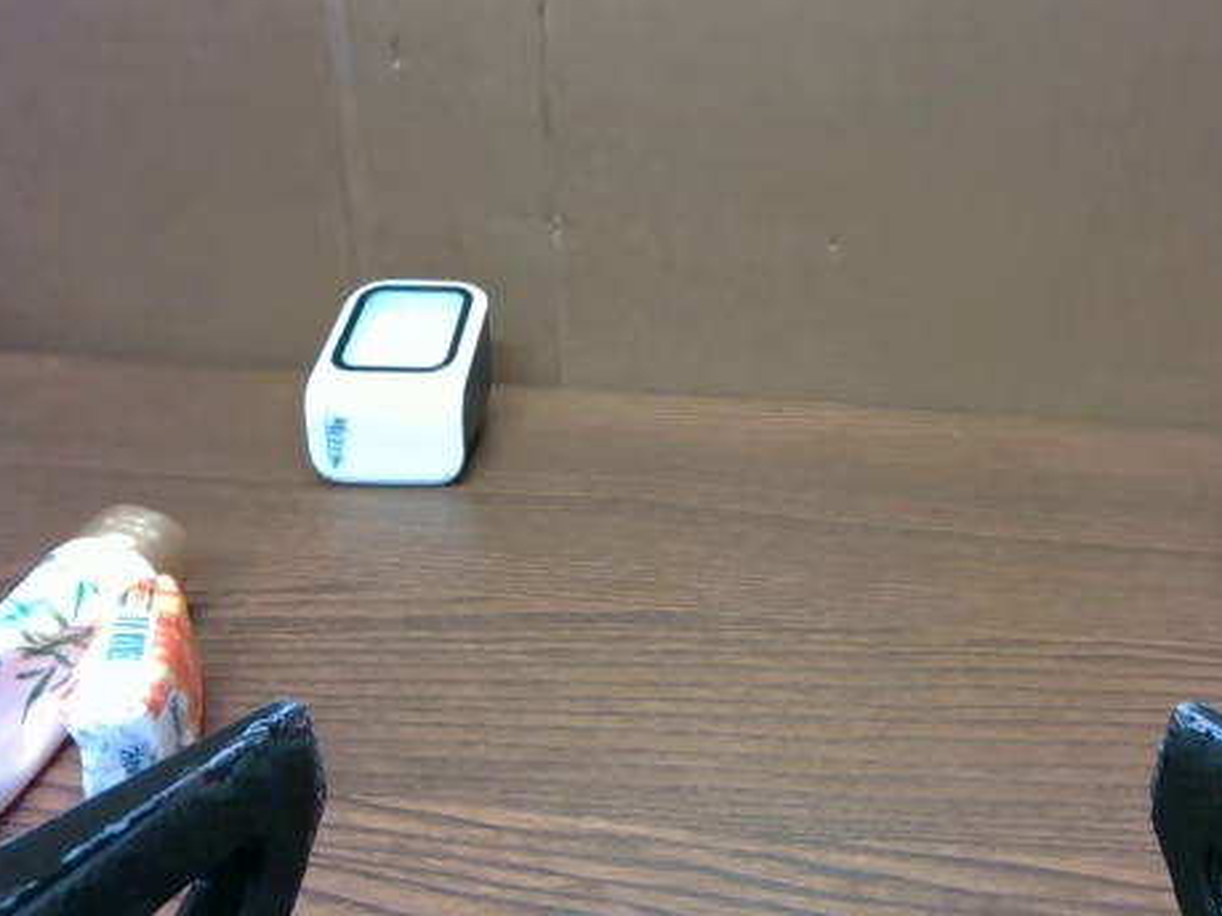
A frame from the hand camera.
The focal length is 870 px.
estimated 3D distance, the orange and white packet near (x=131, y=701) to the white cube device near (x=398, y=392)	236 mm
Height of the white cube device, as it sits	87 mm
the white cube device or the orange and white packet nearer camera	The orange and white packet
